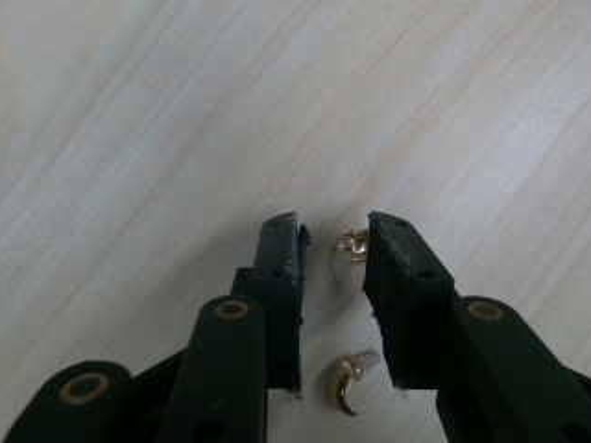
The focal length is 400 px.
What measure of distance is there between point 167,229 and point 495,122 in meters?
0.104

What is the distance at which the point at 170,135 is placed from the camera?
0.378 ft

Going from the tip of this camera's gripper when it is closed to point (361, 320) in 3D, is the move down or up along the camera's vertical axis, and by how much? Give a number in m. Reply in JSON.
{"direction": "down", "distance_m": 0.022}

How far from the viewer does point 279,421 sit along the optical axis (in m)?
0.116

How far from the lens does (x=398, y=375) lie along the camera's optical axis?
0.077 meters

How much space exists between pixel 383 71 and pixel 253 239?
0.208ft

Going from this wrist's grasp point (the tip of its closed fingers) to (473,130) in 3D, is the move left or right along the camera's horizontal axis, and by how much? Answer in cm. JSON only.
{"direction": "right", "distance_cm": 4.4}

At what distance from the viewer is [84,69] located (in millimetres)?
114

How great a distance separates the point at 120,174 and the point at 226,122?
1.31 inches

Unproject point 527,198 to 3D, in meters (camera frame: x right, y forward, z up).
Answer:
(0.071, 0.122, 0.007)

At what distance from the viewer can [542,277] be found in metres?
0.122

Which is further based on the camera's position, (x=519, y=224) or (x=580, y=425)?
(x=519, y=224)

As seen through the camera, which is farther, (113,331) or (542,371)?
(113,331)

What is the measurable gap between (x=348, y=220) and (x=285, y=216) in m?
0.021

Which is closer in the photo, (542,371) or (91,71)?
(542,371)

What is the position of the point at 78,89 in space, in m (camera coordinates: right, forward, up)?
(-0.062, 0.114, 0.038)

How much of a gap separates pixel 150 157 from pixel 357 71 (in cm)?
6.6

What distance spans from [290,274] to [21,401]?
3.69 inches

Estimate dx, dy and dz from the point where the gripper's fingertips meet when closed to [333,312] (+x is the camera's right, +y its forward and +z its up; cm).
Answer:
(0.0, 0.4, -1.9)

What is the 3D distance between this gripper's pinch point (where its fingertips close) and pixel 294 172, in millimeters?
25

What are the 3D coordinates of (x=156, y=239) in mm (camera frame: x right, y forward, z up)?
(-40, 114, -5)

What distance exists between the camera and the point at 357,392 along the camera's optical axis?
0.118 metres

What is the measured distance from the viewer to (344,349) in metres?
0.118

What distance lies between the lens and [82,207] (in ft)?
0.372

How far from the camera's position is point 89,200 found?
11.3 cm
